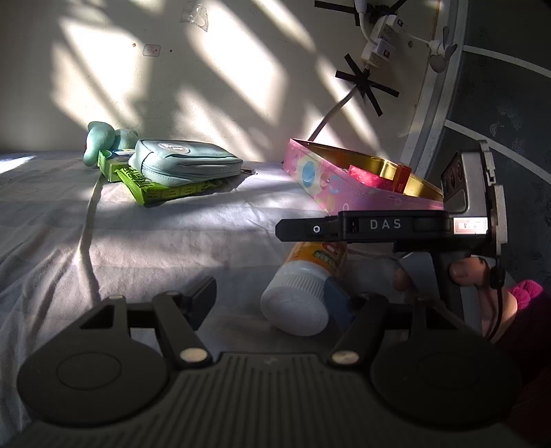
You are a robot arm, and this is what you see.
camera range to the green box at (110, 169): 310 millimetres
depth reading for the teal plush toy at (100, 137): 342 millimetres
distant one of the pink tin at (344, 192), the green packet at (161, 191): The pink tin
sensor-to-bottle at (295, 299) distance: 163 millimetres
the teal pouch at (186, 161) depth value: 303 millimetres
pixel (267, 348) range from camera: 165 millimetres
